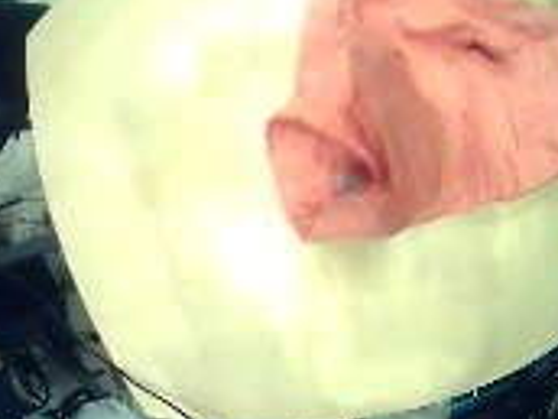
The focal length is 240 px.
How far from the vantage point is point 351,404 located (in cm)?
23.5

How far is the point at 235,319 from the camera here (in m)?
0.244

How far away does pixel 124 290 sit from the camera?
10.40 inches

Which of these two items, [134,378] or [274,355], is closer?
[274,355]

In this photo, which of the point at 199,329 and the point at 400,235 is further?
the point at 199,329

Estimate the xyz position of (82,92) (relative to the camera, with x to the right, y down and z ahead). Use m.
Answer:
(-0.248, -0.166, 0.242)

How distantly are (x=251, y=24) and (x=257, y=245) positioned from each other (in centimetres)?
21.8

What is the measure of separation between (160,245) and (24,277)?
1966 mm

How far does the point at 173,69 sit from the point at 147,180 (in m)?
0.122

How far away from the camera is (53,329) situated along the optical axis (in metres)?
1.222

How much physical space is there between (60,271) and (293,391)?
185.8 cm

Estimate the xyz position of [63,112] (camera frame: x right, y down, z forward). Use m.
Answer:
(-0.293, -0.151, 0.251)

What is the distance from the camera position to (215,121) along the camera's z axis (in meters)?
0.224

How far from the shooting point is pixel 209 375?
260mm

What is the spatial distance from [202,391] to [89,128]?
0.387 meters

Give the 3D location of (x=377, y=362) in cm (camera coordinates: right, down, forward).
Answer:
(11.4, 16.1, 22.6)

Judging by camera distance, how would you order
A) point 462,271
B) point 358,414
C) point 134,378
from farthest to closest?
1. point 134,378
2. point 358,414
3. point 462,271

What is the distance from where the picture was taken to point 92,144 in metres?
0.248

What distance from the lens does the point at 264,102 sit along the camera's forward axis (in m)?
0.216

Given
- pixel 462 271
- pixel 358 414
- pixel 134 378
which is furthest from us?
pixel 134 378

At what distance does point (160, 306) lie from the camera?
0.846ft

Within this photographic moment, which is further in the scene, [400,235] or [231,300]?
[231,300]

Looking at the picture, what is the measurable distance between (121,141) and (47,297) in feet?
6.537
